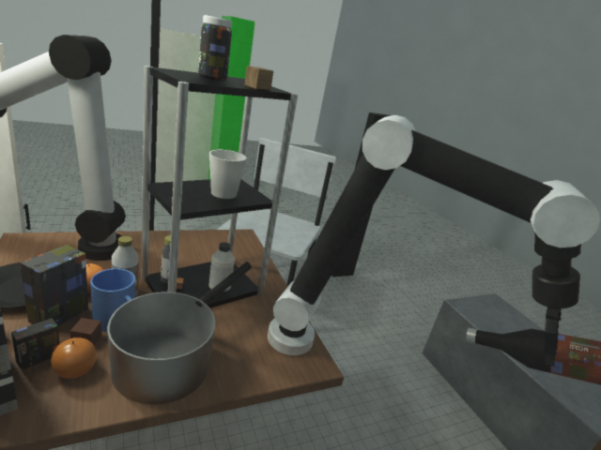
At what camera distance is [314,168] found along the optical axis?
2006 millimetres

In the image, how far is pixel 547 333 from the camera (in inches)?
25.60

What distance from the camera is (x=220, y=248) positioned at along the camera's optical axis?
3.323ft

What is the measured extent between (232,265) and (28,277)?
0.447 metres

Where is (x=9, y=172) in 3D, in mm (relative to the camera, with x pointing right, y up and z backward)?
(-970, 174, -1287)

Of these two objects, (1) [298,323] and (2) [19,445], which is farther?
(1) [298,323]

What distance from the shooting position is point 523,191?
0.616m

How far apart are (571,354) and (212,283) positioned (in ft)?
2.648

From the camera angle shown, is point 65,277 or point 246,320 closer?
point 65,277

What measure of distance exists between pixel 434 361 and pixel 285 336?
1319mm

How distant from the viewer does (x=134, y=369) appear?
685mm

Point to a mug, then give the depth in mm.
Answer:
(111, 298), 827 mm

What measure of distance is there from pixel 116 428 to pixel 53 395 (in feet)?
0.449

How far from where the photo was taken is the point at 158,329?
0.878m

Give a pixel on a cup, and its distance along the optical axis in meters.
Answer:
(225, 172), 0.908 meters

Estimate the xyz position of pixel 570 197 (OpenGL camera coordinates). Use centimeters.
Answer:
(40.3, 4.1, -57.6)

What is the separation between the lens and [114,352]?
0.696 m

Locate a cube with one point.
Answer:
(258, 78)

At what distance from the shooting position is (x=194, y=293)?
102.0 cm

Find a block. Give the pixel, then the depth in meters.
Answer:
(87, 330), 0.801 meters

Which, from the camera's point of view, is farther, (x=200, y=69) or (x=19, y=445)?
(x=200, y=69)
